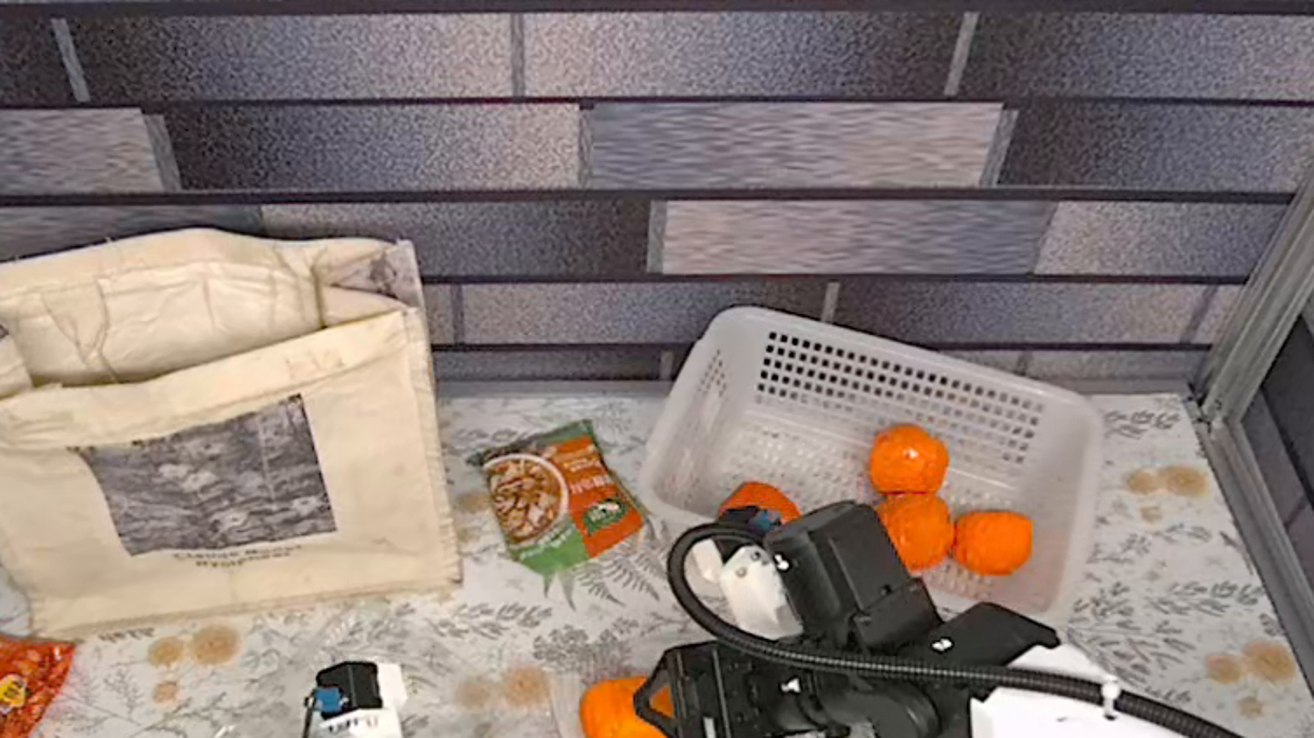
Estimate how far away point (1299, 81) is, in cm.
102.6
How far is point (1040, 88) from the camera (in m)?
1.041
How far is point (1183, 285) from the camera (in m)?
1.193
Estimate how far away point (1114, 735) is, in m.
0.561
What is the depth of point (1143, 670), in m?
1.041
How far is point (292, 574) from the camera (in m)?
1.075
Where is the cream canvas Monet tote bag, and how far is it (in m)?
(149, 426), 0.869 m
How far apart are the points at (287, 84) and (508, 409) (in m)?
0.363
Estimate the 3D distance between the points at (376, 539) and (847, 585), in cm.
48.8
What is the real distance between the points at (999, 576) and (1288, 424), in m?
0.371
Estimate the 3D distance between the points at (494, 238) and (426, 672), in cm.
39.7
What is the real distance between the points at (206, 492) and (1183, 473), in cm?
87.3
